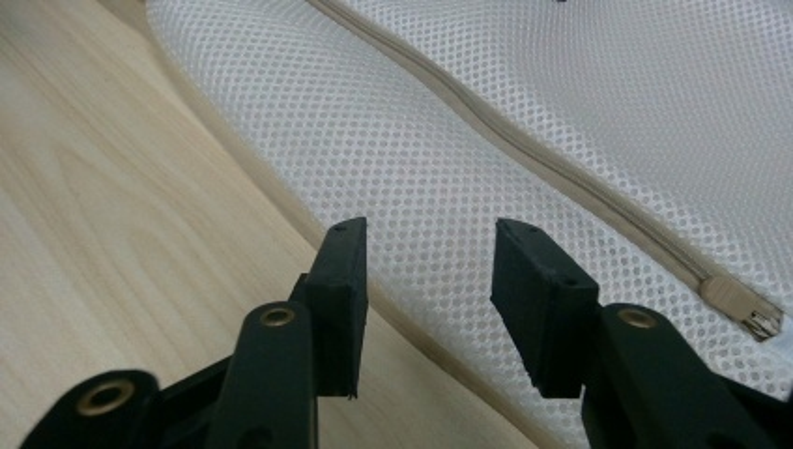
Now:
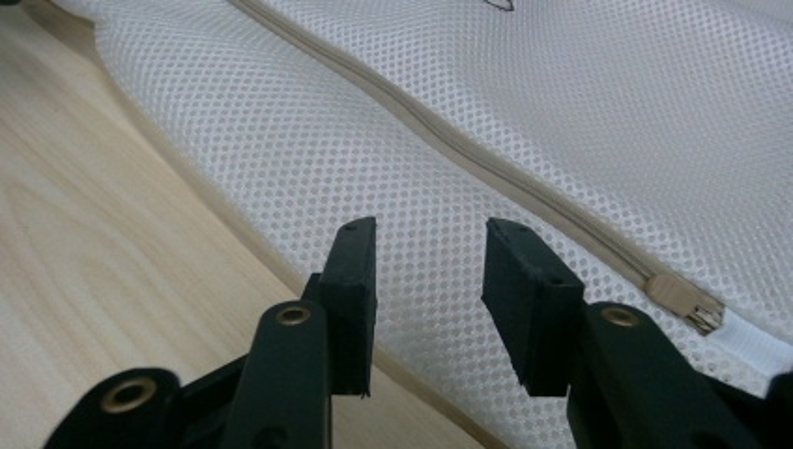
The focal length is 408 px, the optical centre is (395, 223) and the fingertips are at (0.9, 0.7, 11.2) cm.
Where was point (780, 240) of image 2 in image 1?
out of view
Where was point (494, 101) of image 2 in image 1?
[546, 92]
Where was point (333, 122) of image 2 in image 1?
[385, 104]
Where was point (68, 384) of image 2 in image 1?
[117, 350]
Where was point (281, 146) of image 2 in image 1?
[333, 126]
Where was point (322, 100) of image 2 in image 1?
[374, 81]
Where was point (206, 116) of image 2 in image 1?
[258, 92]
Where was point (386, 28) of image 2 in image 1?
[437, 13]
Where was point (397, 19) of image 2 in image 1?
[449, 4]
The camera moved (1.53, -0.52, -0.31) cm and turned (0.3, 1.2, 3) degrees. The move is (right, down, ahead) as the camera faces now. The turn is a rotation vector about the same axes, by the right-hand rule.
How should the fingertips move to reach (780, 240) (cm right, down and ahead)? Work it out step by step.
Same point in image 1: out of view, so can't triangulate
Depth ≈ 17.2 cm
Right of the camera ≈ 16.4 cm
Down from the camera ≈ 0.7 cm
Offset = (right, down, depth) - fingertips = (16.4, 0.7, 17.2) - (0.9, 0.7, 11.2) = (15.5, 0.0, 6.0) cm
Would closing now pinch that exact spot? no
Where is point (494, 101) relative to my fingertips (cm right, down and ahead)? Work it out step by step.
Same point in image 1: (546, 92)
Lens distortion: small
Without the rotation = (546, 92) rotated by (-0.3, -1.2, -3) degrees = (529, 88)
Parallax in x = 529 - 494 = 35 px
Pixels from centre = 529 - 395 = 134 px
Depth = (focal length × move right - pixels from centre × move ahead) / parallax = (408 × 1.53 - 134 × (-0.31)) / 35 = (624.24 - (-41.54)) / 35 = 665.78 / 35 = 19.0 cm
Right of the camera = (x - centre x) × depth / focal length = (494 - 395) × 19.0 / 408 = 4.6 cm
Down from the camera = (y - centre y) × depth / focal length = (101 - 223) × 19.0 / 408 = -5.7 cm
Offset = (right, down, depth) - fingertips = (4.6, -5.7, 19.0) - (0.9, 0.7, 11.2) = (3.7, -6.4, 7.8) cm
Would closing now pinch that exact spot? no
